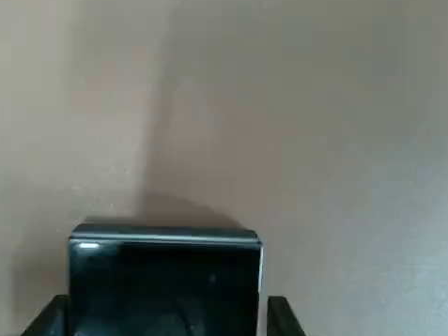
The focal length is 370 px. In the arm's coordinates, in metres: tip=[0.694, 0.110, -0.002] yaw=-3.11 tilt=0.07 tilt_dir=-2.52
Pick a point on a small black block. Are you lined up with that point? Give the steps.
Small black block: pixel (163, 319)
Where the gripper would land: (174, 304)
Offset right in the picture ≈ -0.004 m
Offset up in the picture ≈ 0.003 m
Picture right, in the arm's axes = (cos(yaw), sin(yaw)) = (cos(-3.11), sin(-3.11)) = (-1.000, -0.032)
Picture up, in the arm's axes = (-sin(yaw), cos(yaw)) = (0.032, -1.000)
Move = offset right * picture right + offset up * picture up = -0.004 * (-1.000, -0.032) + 0.003 * (0.032, -1.000) = (0.004, -0.003) m
Goal = tip + move = (0.694, 0.110) + (0.004, -0.003) = (0.698, 0.107) m
Distance to move = sqrt(0.004^2 + (-0.003)^2) = 0.005 m
Lined up (within 0.02 m)? 0.005 < 0.02, so yes
